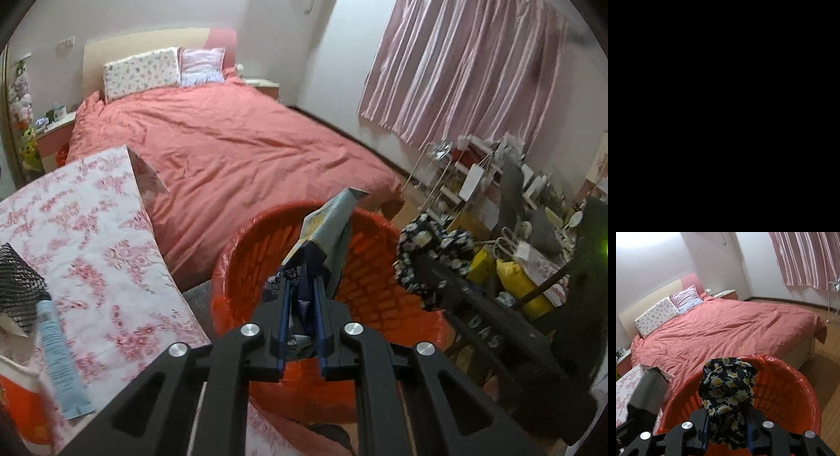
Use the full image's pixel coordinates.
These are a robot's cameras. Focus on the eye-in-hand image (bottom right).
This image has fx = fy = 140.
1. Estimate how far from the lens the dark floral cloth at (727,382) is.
approx. 0.089 m
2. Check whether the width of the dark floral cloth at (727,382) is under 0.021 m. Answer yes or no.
no
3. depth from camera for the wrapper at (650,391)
approx. 0.138 m
